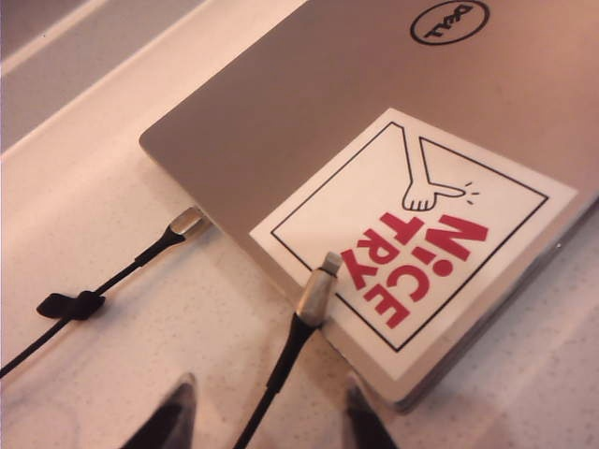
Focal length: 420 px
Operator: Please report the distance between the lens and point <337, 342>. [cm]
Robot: 14.5cm.
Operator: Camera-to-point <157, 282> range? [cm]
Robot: 22.2cm.
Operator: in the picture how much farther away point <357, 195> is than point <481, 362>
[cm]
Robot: 3.4cm.
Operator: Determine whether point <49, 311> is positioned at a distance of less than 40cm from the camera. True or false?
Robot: True.
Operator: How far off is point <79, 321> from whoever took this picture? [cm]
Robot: 22.5cm.
